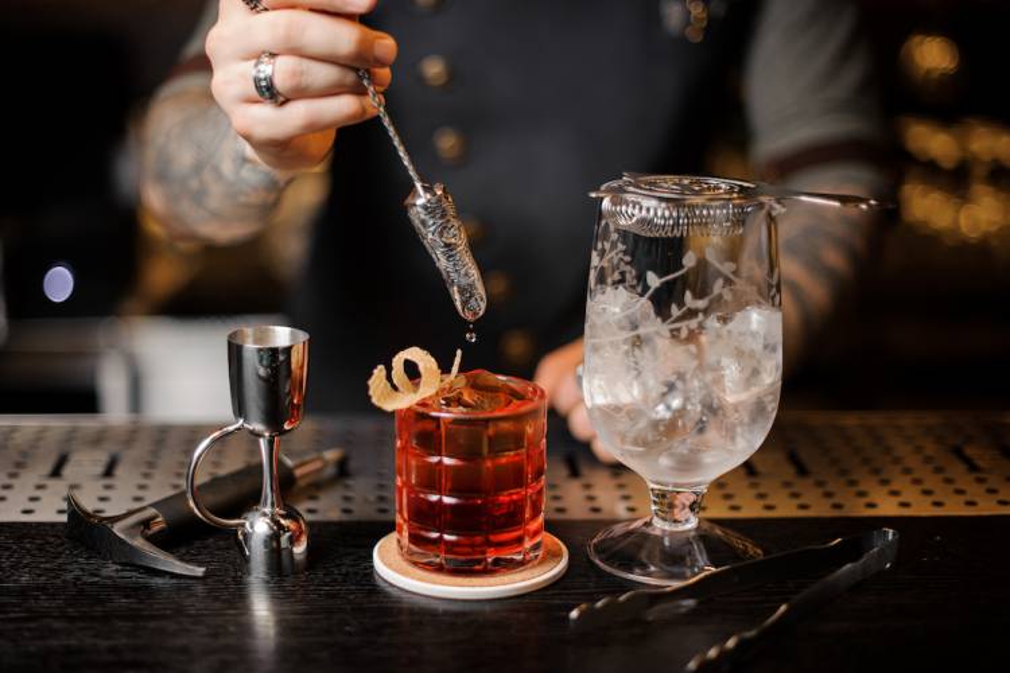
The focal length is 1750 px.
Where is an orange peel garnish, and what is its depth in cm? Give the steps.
Pixel: (404, 381)
Edge pixels: (371, 397), (461, 354)
Size in the image = sqrt((461 - 371)^2 + (397 - 354)^2) = 100 px
Real size ≈ 5.1 cm
Depth = focal length * real size / size in the image = 1750 * 5.1 / 100 = 89.2 cm
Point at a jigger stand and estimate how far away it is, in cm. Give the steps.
Pixel: (267, 419)
Edge pixels: (261, 575), (264, 327)
Size in the image = sqrt((264 - 261)^2 + (575 - 327)^2) = 248 px
Real size ≈ 12.9 cm
Depth = focal length * real size / size in the image = 1750 * 12.9 / 248 = 91.0 cm
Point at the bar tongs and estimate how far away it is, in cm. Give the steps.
Pixel: (749, 576)
Edge pixels: (574, 627), (897, 552)
Size in the image = sqrt((897 - 574)^2 + (627 - 552)^2) = 332 px
Real size ≈ 16.7 cm
Depth = focal length * real size / size in the image = 1750 * 16.7 / 332 = 88.0 cm
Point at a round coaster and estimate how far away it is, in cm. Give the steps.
Pixel: (470, 582)
Edge pixels: (376, 571), (563, 574)
Size in the image = sqrt((563 - 376)^2 + (574 - 571)^2) = 187 px
Real size ≈ 9.6 cm
Depth = focal length * real size / size in the image = 1750 * 9.6 / 187 = 89.8 cm
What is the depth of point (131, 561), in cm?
91.4
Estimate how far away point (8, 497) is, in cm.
102.2
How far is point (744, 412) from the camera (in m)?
0.894
